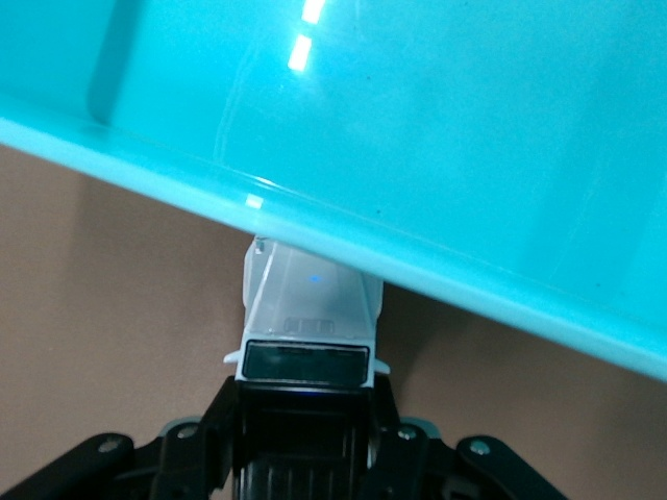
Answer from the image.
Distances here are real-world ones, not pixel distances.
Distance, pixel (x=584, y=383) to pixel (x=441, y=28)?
163 millimetres

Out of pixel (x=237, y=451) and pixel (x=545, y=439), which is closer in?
pixel (x=237, y=451)

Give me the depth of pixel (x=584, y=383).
174 millimetres

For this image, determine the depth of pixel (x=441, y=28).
163 millimetres

